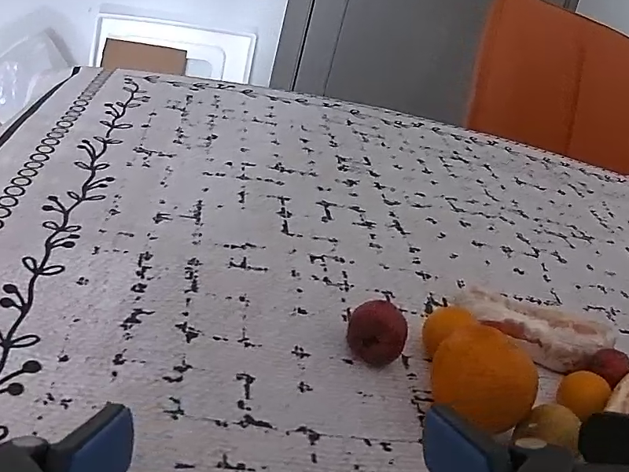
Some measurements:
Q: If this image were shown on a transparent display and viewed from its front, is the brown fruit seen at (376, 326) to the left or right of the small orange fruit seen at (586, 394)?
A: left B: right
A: A
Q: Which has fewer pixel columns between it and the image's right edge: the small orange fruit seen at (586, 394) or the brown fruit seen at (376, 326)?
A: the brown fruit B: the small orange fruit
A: B
